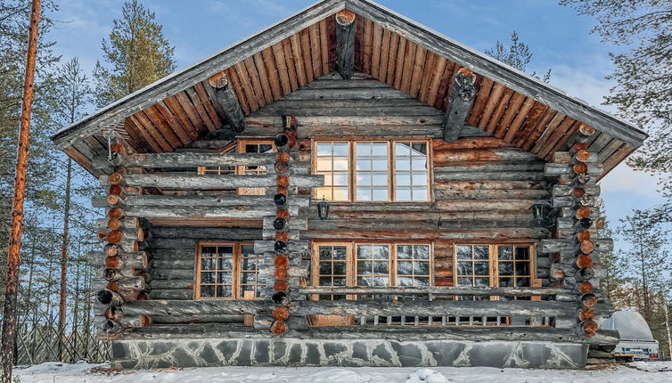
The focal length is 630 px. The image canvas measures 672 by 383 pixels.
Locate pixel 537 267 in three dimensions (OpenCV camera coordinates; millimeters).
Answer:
(4872, 1839, 15266)

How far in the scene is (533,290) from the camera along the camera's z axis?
1353 centimetres

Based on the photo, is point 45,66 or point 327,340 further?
point 45,66

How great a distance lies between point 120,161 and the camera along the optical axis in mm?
13852

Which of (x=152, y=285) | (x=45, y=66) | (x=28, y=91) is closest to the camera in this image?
(x=28, y=91)

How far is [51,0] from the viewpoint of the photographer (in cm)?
1541

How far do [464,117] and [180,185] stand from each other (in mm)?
6572

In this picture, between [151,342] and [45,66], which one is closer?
[151,342]

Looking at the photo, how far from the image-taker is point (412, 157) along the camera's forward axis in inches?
616

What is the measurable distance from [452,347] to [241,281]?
17.9 ft

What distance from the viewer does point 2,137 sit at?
21.3 m

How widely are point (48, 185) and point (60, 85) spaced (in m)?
4.23

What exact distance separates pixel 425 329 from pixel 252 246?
192 inches

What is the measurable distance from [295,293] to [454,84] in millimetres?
5642

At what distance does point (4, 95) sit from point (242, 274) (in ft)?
35.4

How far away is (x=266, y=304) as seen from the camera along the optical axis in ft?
43.5

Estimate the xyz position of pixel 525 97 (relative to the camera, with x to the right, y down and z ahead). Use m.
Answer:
(4.19, -2.08, 14.00)

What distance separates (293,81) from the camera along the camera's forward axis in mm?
15500

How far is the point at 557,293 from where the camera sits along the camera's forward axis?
13.6 meters

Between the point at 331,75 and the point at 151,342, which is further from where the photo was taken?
the point at 331,75

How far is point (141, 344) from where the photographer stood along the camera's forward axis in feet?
44.0

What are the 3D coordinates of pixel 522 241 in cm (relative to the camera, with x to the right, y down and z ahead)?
(450, 121, 1523)

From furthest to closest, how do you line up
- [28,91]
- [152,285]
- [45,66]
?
[45,66]
[152,285]
[28,91]
